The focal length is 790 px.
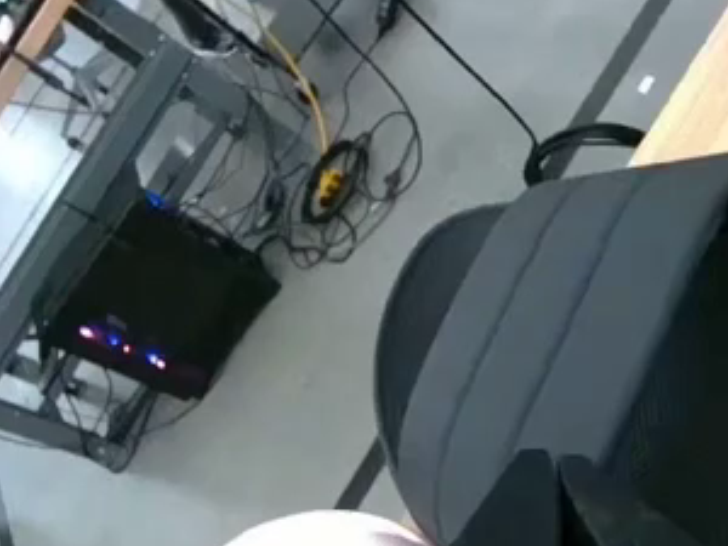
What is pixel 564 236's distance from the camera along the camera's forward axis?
13.5 cm

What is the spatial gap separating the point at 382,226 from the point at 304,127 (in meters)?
0.674

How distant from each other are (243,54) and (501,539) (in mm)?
2846

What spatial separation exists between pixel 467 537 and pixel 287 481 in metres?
1.945

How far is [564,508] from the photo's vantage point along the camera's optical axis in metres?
0.084

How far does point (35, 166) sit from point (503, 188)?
268.1 cm

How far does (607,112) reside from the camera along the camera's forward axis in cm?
171.3

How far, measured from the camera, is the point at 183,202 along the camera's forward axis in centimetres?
246.9

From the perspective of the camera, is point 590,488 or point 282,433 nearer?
point 590,488

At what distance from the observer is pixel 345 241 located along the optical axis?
2.238 m

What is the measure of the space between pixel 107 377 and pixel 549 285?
2827 millimetres

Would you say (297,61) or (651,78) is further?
(297,61)

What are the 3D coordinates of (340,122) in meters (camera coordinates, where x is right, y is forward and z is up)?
(-0.061, 2.554, 0.467)

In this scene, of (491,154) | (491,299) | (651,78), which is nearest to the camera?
(491,299)

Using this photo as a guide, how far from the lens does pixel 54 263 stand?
7.467 feet

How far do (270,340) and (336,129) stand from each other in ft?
2.333

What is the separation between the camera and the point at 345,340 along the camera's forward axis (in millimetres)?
2034

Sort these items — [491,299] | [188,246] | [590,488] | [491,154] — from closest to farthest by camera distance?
[590,488] < [491,299] < [491,154] < [188,246]

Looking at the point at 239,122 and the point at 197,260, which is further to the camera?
the point at 239,122

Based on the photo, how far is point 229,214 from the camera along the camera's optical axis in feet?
8.522

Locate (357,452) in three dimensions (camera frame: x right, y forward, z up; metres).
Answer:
(-0.011, 1.806, -0.415)

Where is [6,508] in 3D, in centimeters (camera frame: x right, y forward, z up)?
(-132.6, 308.6, -88.8)

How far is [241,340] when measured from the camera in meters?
2.405
